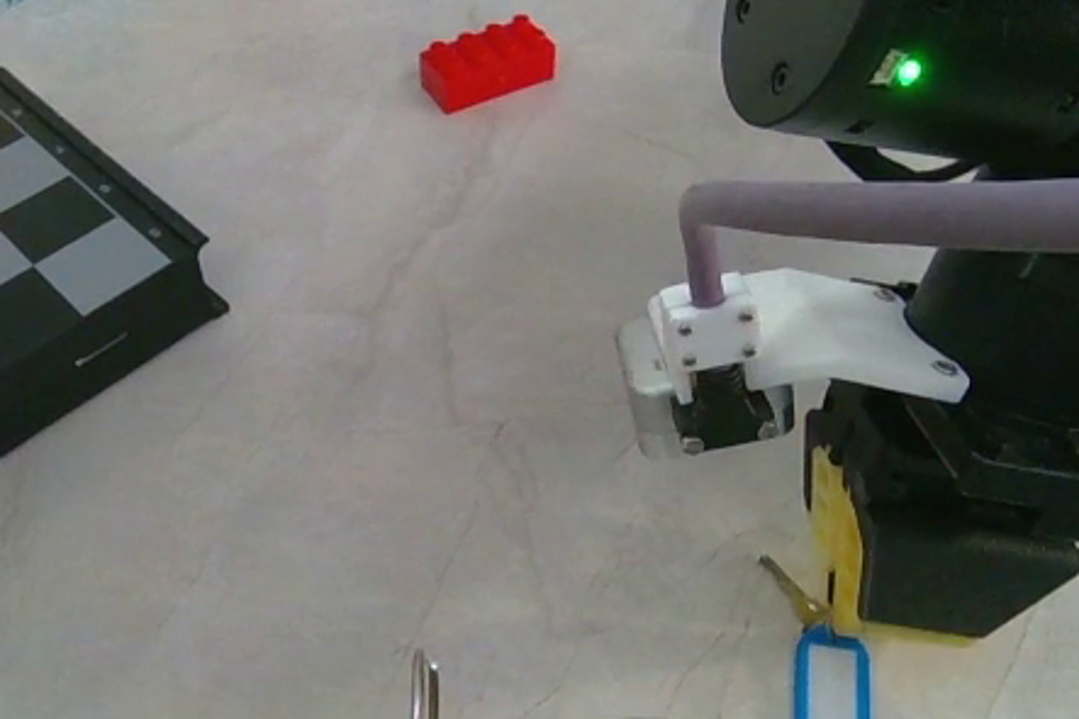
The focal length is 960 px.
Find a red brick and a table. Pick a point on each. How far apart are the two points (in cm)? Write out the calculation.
Red brick: at (488, 64), depth ≈ 48.2 cm
Table: at (376, 454), depth ≈ 36.6 cm
Gap in the image plane ≈ 20.1 cm
Depth gap = 48.2 - 36.6 = 11.6 cm
Straight-line distance = √(gap in the image plane² + depth gap²) = √(20.1² + 11.6²) = 23.2 cm
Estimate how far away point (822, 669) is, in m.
0.30
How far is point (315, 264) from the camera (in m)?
0.43
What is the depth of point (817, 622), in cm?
31.4
